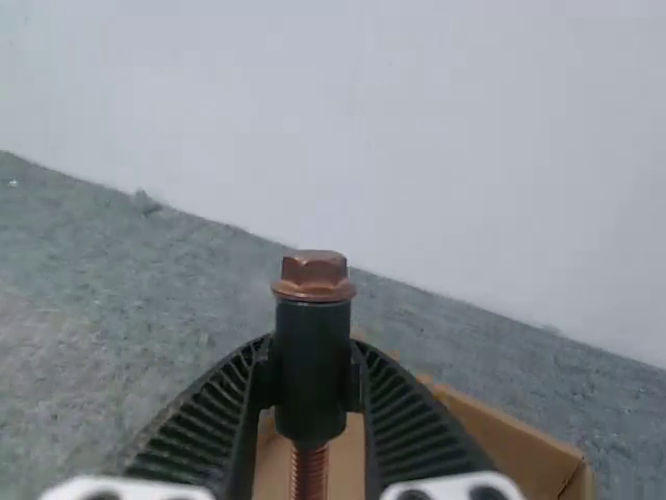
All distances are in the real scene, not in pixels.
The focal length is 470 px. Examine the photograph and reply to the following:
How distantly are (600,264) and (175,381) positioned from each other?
1.040 ft

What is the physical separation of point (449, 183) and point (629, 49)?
144mm

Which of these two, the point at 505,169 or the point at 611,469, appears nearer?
the point at 611,469

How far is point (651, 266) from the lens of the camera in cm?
34.3

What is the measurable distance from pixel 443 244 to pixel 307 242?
0.13m

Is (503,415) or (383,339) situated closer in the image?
(503,415)

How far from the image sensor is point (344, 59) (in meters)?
0.36

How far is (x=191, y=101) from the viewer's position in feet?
1.42

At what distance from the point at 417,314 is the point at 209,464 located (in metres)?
0.32

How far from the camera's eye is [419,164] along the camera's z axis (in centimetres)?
37.6

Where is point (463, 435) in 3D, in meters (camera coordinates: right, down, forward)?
(0.022, 0.034, 0.086)

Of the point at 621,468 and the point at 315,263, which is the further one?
the point at 621,468

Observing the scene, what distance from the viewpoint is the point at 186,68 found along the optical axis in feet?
1.38

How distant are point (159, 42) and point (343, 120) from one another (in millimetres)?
184

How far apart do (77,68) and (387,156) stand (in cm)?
33.0

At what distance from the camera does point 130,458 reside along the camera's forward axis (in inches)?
3.12

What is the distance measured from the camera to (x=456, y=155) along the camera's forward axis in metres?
0.36

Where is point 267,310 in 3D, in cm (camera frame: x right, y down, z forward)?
(-6.0, 4.8, 37.3)

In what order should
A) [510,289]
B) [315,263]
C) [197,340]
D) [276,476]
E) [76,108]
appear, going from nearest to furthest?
[315,263]
[276,476]
[197,340]
[510,289]
[76,108]

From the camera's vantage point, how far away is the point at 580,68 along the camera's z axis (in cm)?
30.4

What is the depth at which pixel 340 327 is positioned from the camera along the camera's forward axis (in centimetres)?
11.2

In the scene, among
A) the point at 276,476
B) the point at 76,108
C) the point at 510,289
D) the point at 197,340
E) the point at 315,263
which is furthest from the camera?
the point at 76,108

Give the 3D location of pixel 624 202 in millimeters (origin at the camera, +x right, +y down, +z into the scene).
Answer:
(198, -34, 330)
